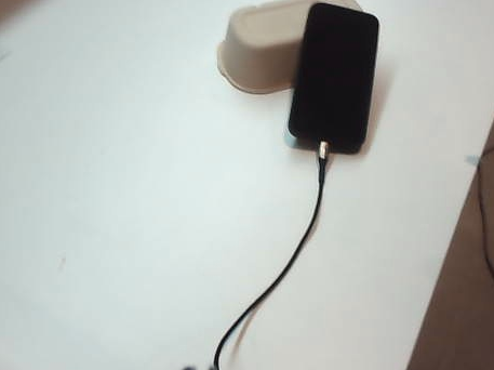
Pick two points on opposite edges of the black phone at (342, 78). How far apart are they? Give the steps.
Physical size ≈ 8.1 cm
Edge pixels: (297, 72), (372, 83)
Size in the image = √((372 - 297)² + (83 - 72)²) = 76 px
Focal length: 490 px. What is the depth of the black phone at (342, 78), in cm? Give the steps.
Depth = focal length × physical size / size in the image = 490 × 8.1 / 76 = 52.2 cm
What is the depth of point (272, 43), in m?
0.54
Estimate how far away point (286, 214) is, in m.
0.46
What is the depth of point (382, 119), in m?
0.54
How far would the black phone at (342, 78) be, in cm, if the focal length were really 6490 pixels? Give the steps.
Depth = focal length × physical size / size in the image = 6490 × 8.1 / 76 = 691.7 cm
